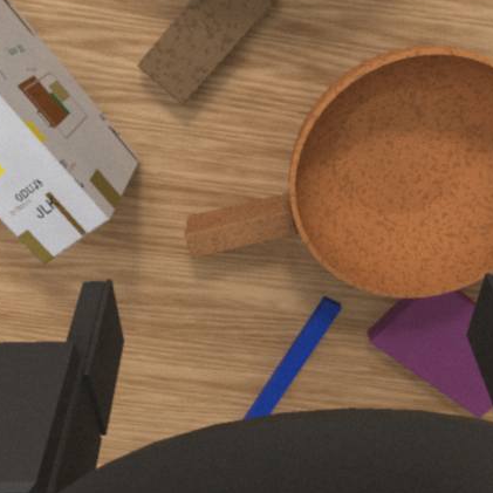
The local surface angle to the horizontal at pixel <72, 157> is 90 deg.
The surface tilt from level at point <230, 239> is 0 deg.
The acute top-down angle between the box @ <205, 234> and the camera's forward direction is 76 deg.
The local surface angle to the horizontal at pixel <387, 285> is 86 deg.
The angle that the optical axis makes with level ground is 63 deg.
